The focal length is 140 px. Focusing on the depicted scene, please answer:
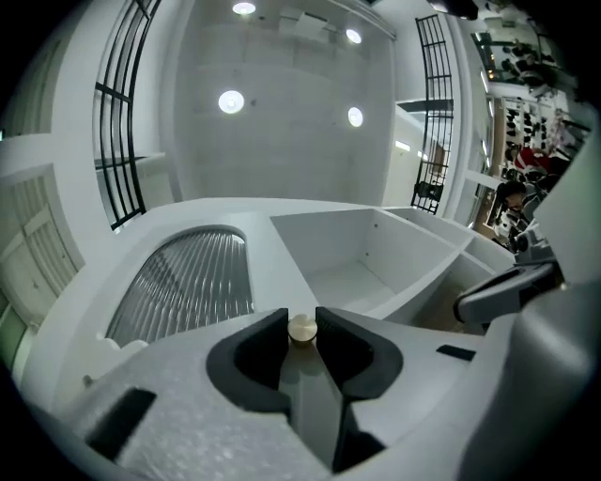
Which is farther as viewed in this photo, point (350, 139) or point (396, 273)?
point (350, 139)

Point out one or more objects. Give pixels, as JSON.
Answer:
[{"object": "knob", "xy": [302, 329]}, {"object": "ribbed glass panel", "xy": [188, 276]}]

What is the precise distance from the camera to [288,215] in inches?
14.81

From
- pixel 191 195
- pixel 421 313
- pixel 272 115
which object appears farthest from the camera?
pixel 272 115

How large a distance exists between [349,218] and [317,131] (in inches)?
189.97

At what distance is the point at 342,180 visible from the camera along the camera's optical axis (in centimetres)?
501.2

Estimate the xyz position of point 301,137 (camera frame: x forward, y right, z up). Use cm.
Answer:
(387.0, 3.4, 319.2)

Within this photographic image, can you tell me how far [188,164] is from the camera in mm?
2735

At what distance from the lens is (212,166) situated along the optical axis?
3.435 meters

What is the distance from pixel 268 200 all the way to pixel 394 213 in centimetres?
135.0

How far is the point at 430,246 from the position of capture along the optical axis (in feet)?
1.027

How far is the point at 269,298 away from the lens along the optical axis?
0.135 meters

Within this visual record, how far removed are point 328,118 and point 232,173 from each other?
3492 mm

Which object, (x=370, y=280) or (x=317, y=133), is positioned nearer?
(x=370, y=280)

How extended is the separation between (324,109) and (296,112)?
941mm

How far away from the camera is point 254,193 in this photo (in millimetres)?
4387

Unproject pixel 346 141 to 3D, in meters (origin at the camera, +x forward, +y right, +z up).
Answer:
(4.252, 1.578, 3.440)

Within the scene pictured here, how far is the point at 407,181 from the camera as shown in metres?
5.417
